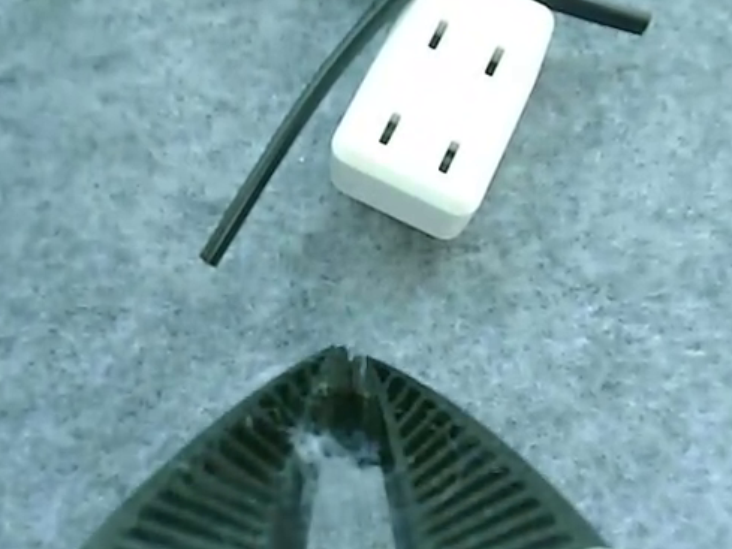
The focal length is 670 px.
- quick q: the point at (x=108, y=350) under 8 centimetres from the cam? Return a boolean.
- false
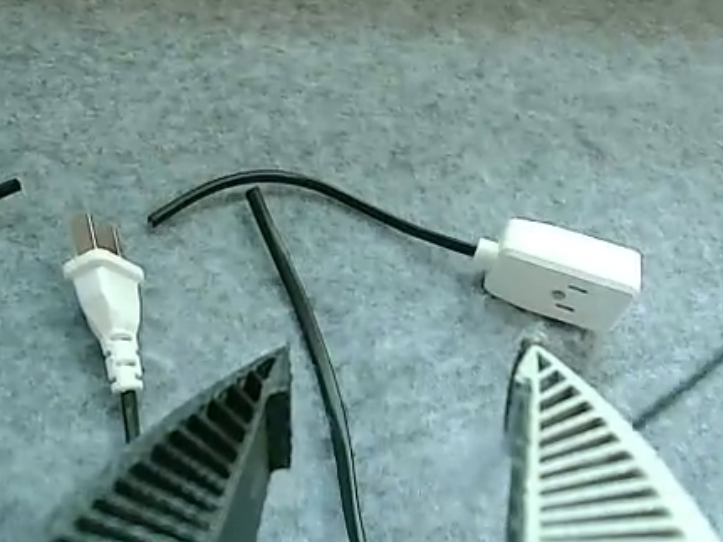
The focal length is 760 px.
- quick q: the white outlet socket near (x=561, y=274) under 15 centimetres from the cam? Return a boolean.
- false
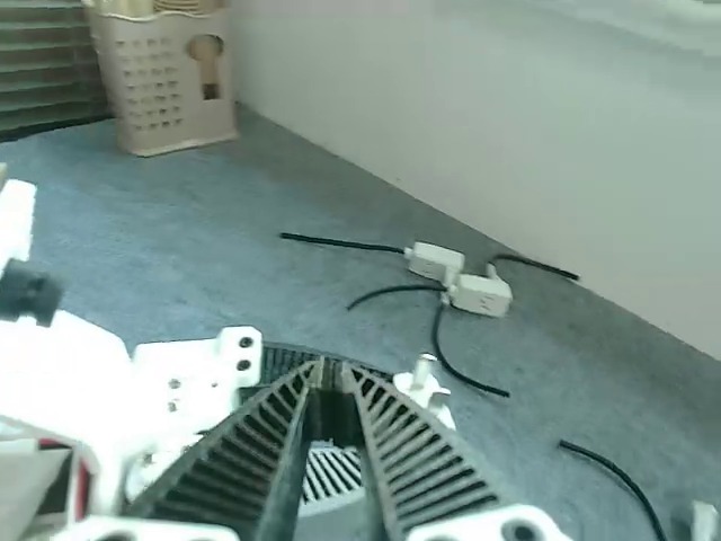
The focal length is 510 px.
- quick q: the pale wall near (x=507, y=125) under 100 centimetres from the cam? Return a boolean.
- true
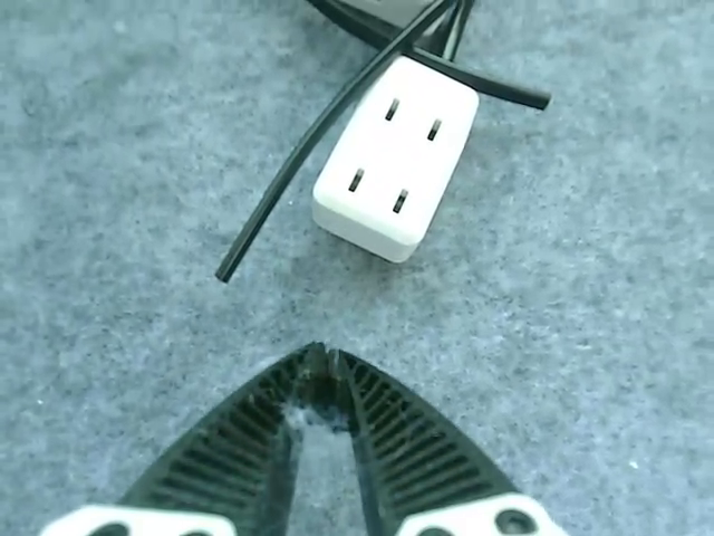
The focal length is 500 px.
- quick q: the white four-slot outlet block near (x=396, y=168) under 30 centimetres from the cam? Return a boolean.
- true
